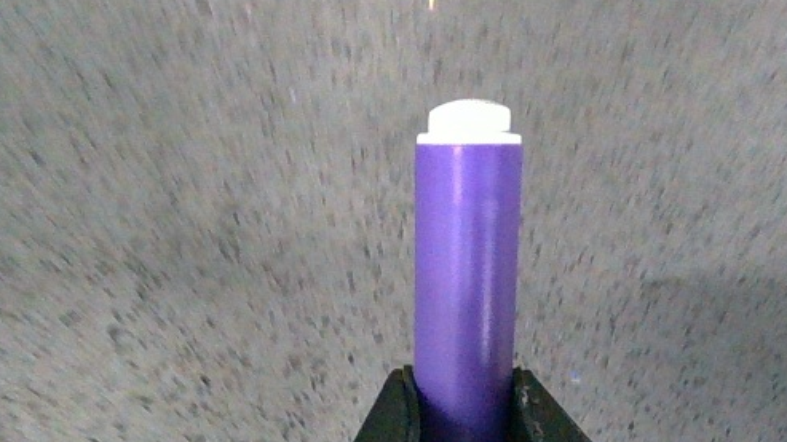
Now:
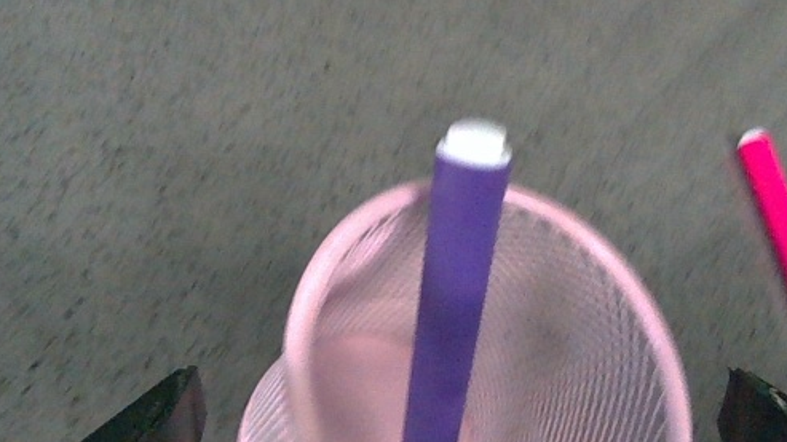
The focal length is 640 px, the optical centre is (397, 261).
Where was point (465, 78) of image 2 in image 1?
out of view
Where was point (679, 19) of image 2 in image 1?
out of view
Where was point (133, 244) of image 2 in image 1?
[671, 400]
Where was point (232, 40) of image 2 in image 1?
[744, 137]
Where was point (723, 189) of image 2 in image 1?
out of view
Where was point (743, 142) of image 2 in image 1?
out of view
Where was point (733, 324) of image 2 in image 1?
out of view
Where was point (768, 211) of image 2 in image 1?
out of view
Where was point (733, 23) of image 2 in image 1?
out of view
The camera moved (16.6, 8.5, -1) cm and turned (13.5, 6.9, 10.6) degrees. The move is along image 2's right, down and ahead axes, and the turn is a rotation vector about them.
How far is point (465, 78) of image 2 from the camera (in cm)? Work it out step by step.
In image 1: out of view, so can't triangulate
Depth ~ 31.0 cm
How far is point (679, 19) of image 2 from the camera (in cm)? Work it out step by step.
In image 1: out of view, so can't triangulate
Depth ~ 41.3 cm
